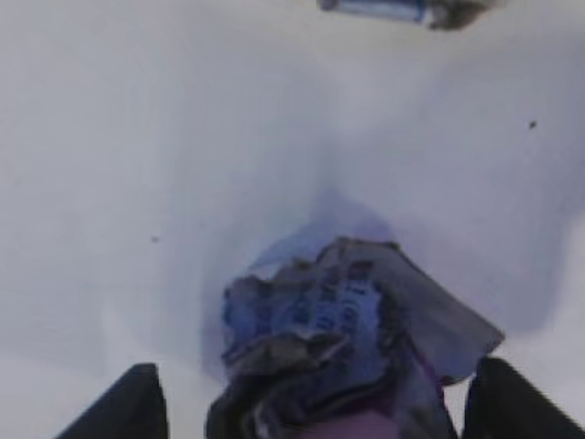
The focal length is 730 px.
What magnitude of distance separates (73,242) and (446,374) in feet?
0.227

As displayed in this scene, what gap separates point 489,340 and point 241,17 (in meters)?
0.069

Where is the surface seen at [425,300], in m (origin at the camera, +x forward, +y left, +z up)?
(0.121, -0.022, -0.014)

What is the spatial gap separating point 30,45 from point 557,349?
10.6 cm

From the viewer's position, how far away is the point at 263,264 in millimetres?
131

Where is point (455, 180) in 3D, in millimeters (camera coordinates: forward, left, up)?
(123, -28, 7)

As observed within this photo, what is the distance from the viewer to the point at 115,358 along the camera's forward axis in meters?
0.139

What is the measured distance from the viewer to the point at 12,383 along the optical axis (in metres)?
0.142

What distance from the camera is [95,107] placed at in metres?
0.123

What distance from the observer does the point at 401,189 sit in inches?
4.90

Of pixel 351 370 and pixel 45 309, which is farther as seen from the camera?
pixel 45 309

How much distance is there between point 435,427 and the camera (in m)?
0.114

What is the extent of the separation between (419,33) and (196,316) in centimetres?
6.4

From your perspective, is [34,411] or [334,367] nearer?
[334,367]

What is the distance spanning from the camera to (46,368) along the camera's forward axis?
14.0 centimetres

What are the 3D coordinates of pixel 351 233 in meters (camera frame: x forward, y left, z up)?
(0.128, -0.010, -0.002)

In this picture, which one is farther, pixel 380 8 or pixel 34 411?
pixel 34 411

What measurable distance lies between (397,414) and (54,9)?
0.083 m

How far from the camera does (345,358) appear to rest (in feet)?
0.381

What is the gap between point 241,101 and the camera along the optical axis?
0.121 m
